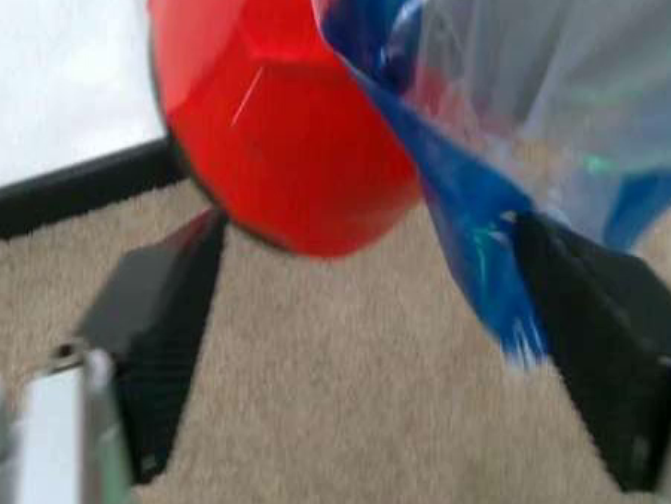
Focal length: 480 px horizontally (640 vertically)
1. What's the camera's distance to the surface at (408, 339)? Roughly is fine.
Maybe 515 millimeters.
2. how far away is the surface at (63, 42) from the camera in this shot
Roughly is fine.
Looks like 411 millimeters.
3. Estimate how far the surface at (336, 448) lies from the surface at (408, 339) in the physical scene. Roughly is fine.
I get 120 millimeters.
